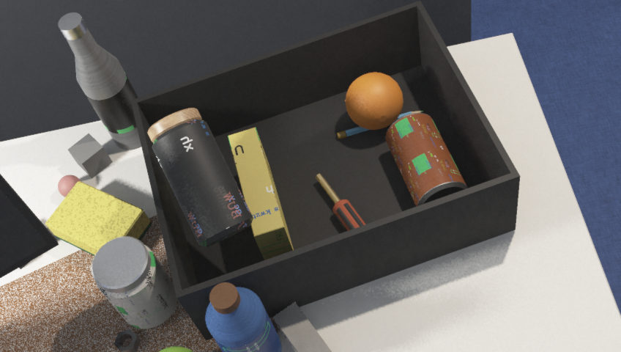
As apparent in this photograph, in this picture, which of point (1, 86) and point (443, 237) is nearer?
point (443, 237)

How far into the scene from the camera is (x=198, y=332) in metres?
0.998

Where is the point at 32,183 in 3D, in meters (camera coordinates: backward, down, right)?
(-1.172, 0.011, -0.397)

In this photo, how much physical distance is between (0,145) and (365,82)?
1.846 ft

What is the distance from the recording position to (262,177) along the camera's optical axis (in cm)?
100.0

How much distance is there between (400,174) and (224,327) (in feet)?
1.105

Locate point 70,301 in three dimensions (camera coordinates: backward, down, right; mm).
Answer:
(-1052, 160, -307)

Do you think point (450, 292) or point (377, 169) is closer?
point (450, 292)

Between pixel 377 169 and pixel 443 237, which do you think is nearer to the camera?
pixel 443 237

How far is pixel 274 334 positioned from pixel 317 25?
745 millimetres

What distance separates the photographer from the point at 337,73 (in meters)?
1.131

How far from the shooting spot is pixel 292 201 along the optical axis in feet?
3.534

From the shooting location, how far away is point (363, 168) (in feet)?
3.569

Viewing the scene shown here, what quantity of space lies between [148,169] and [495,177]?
41.8 cm

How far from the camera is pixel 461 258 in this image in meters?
0.999

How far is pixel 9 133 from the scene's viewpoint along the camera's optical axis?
64.78 inches

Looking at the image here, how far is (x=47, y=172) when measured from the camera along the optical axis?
1.179 metres
